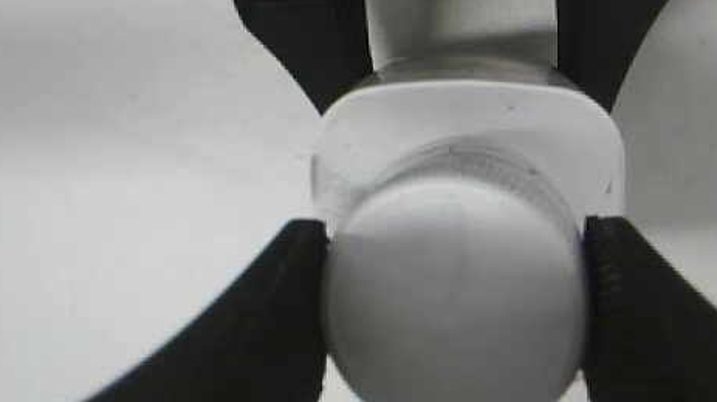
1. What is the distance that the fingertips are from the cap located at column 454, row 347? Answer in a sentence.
That's about 25 millimetres.
